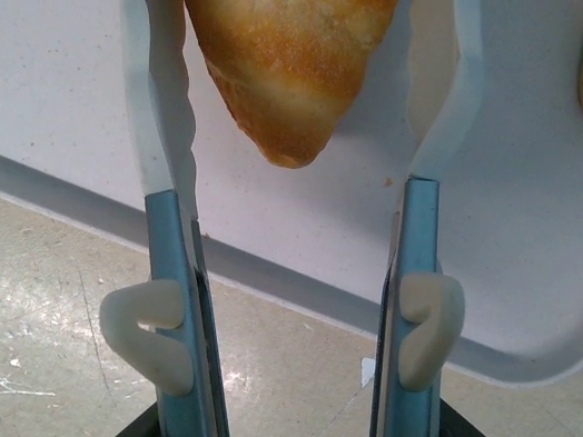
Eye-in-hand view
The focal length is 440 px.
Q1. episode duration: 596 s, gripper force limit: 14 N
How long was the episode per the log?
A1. The episode lasted 596 s.

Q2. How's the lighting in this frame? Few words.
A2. Fairly dim, with some floor glare

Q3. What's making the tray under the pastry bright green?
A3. The tray isn't green, it's a pale white or grey.

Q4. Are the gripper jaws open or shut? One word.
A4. Open

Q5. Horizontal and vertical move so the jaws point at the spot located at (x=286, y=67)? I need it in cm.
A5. 0 cm to the left and 7 cm up should do it.

